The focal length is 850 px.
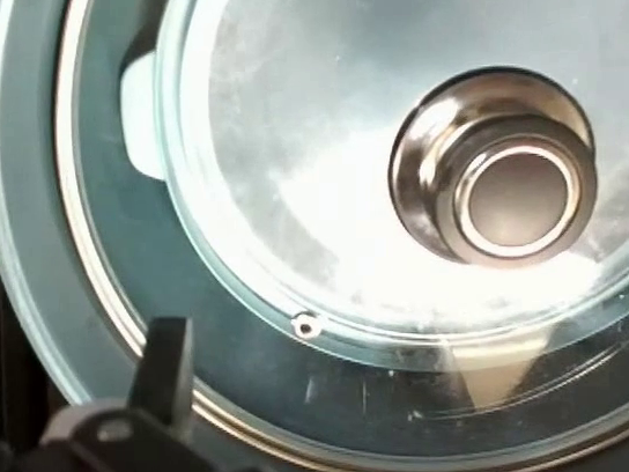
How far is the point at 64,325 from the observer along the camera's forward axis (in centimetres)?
26.0

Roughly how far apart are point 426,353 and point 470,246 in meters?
0.120

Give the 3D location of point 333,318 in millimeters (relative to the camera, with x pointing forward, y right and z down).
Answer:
(341, 7, 33)

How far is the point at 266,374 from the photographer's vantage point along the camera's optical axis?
0.327m

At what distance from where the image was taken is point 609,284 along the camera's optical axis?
341 millimetres

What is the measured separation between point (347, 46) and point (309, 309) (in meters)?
0.103

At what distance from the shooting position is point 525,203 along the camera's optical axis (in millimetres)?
232

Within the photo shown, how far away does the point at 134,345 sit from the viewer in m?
0.290

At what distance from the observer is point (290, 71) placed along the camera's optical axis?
0.995 feet

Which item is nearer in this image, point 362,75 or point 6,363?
point 362,75

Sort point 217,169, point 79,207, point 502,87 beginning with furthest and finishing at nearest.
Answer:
1. point 217,169
2. point 79,207
3. point 502,87

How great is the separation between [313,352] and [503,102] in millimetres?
142

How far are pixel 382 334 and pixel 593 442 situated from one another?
3.50 inches

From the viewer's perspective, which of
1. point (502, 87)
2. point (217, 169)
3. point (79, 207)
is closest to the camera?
point (502, 87)

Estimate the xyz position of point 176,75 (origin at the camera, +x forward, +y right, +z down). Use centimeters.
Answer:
(29.6, -4.8, -5.6)

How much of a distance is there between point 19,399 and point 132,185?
0.115 meters

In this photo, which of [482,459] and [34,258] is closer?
[34,258]

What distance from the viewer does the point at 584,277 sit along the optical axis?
34.1cm

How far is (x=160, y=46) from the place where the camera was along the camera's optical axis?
28.8 cm

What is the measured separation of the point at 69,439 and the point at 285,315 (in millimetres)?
224

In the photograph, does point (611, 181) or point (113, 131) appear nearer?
point (113, 131)

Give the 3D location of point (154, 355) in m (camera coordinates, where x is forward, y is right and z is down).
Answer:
(0.138, -0.027, 0.020)

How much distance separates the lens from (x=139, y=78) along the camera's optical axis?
0.949ft
